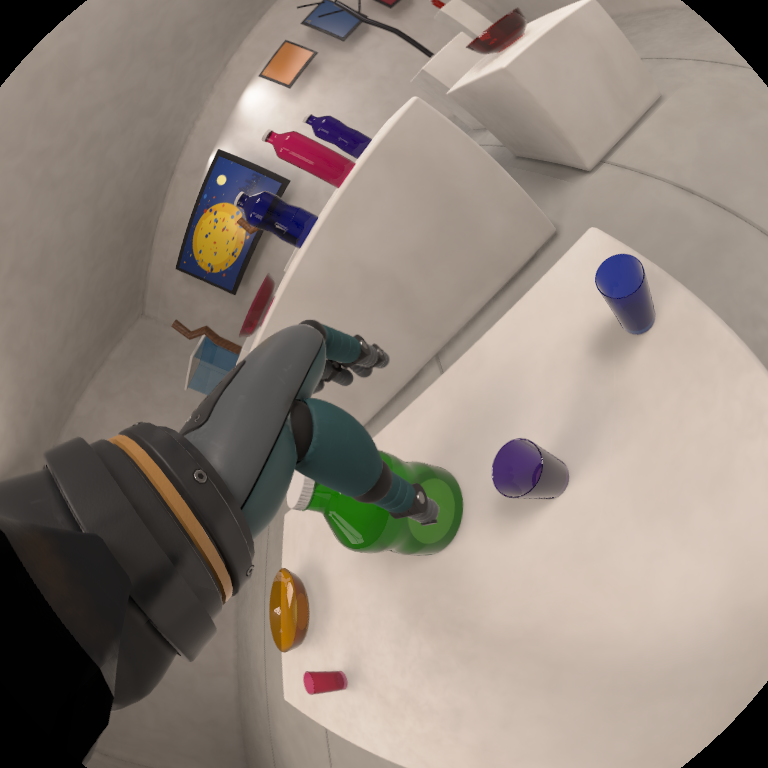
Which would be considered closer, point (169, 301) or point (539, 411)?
point (539, 411)

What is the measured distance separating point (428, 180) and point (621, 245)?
72.0 cm

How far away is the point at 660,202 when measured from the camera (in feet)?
1.78

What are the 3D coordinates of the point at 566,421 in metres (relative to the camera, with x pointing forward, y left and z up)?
(0.350, -0.254, -0.052)

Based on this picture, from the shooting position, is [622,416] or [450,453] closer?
[622,416]

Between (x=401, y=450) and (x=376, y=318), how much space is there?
0.72m

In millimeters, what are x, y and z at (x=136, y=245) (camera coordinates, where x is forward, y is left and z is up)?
(3264, 4149, 2322)

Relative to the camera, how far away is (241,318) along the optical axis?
532.6cm

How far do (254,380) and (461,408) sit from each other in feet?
1.61

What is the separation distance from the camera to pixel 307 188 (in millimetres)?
3780

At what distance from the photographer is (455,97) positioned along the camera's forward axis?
107.7 cm

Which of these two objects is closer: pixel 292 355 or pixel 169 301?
pixel 292 355

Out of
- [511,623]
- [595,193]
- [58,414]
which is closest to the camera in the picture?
[511,623]

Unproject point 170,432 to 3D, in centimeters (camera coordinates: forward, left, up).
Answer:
(6.5, 5.9, -1.3)

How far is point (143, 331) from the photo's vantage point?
4606mm

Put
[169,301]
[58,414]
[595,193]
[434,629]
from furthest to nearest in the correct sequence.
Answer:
[169,301] → [58,414] → [595,193] → [434,629]

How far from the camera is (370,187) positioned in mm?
832

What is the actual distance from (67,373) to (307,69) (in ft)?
18.50

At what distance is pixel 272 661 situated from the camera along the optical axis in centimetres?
157.6

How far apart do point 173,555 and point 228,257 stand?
5161mm

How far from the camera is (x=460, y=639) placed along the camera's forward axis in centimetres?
32.0

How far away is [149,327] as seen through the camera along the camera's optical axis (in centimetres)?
476.0

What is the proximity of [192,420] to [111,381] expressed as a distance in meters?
5.95
